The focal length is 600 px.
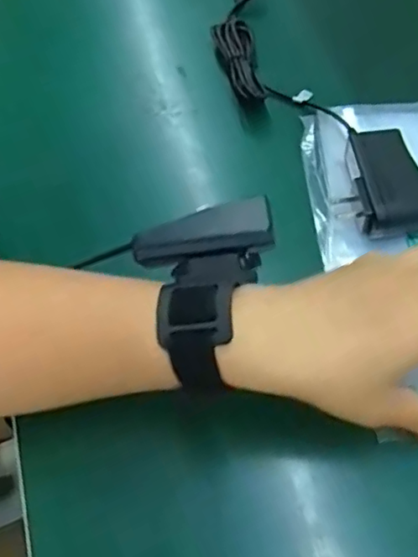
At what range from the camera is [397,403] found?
0.281m

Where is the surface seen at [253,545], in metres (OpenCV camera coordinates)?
(0.028, 0.166, 0.372)

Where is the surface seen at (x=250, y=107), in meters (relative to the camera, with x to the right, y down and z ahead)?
(0.031, -0.123, 0.430)

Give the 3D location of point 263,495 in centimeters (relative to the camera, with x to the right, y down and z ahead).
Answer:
(3.6, 13.8, 38.0)

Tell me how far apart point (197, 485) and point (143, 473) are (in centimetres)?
3.5

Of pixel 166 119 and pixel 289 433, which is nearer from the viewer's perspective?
pixel 289 433

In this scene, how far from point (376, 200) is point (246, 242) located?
0.113 m

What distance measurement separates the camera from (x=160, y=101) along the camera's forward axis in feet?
1.485

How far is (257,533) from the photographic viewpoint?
0.374m

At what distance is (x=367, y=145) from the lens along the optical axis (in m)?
0.388

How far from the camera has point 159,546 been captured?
37.4 cm

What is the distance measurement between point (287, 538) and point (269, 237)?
7.79 inches

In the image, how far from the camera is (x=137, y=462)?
38.3cm

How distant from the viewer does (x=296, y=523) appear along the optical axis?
37.3cm

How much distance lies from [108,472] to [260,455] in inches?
3.72

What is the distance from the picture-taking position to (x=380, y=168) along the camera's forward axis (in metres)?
0.374

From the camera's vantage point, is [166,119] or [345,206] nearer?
[345,206]

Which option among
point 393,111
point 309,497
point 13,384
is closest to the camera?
point 13,384

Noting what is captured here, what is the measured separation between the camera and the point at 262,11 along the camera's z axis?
50.5 cm

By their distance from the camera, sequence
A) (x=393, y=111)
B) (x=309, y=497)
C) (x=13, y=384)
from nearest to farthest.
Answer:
(x=13, y=384)
(x=309, y=497)
(x=393, y=111)

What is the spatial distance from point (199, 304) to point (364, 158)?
182 mm

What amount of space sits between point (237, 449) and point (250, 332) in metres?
0.146
